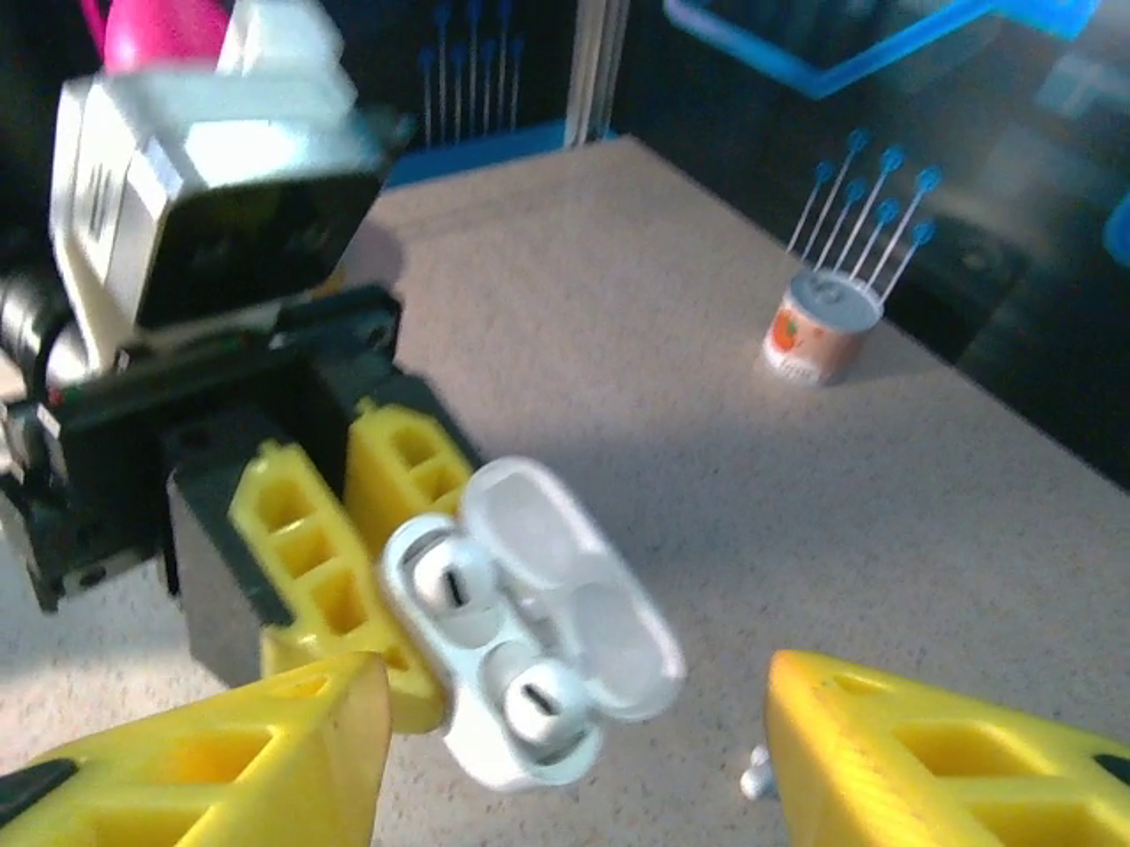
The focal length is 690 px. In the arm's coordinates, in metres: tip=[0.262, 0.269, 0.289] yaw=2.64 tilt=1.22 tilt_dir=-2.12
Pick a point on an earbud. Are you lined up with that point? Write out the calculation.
Earbud: pixel (542, 701)
Spot straight below the gripper: (543, 791)
Offset right in the image ≈ -0.001 m
Offset up in the image ≈ 0.013 m
Image right, in the arm's axes = (cos(yaw), sin(yaw)) = (cos(2.64), sin(2.64)) = (-0.877, 0.481)
Image up, in the arm's axes = (-sin(yaw), cos(yaw)) = (-0.481, -0.877)
Move = offset right · image right + offset up · image up = -0.001 · (-0.877, 0.481) + 0.013 · (-0.481, -0.877) = (-0.005, -0.012) m
Goal = tip + move = (0.262, 0.269) + (-0.005, -0.012) = (0.257, 0.257) m
Length of the move = √((-0.005)² + (-0.012)²) = 0.013 m
Lined up (within 0.02 m)? 0.013 < 0.02, so yes
